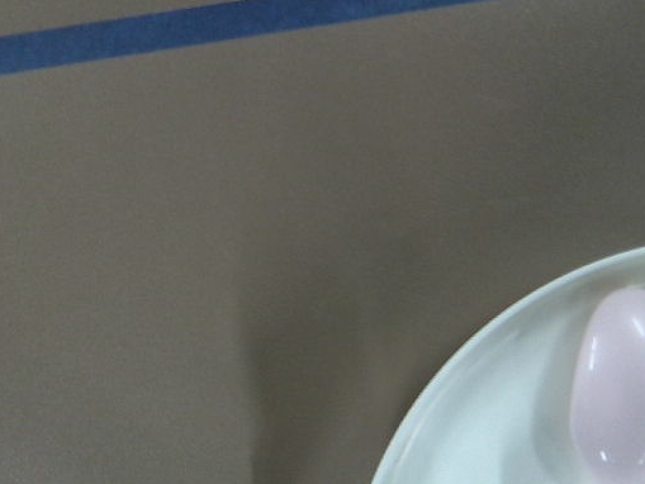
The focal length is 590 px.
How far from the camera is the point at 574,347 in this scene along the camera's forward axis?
16.4cm

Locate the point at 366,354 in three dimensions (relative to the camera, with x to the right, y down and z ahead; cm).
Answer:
(1.3, 3.2, 16.8)

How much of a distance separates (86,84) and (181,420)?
9.7 centimetres

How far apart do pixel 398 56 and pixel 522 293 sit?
0.249 feet

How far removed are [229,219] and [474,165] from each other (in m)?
0.070

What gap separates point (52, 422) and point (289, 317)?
72 millimetres

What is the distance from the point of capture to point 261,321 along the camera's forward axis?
0.543ft

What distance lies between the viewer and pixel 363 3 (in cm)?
16.2

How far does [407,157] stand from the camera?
0.165 metres

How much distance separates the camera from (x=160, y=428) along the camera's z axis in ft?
0.544

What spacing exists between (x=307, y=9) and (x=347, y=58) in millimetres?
17

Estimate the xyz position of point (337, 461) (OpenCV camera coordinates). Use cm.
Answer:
(0.4, 6.3, 16.9)

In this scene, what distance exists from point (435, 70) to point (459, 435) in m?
0.102

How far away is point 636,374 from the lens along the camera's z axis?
160 millimetres

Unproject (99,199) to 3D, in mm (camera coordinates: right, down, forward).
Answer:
(-61, -12, 161)

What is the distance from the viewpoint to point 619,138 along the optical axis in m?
0.168

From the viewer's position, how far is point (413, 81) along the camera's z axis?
0.164 m

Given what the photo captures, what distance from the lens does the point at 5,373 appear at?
6.39 inches
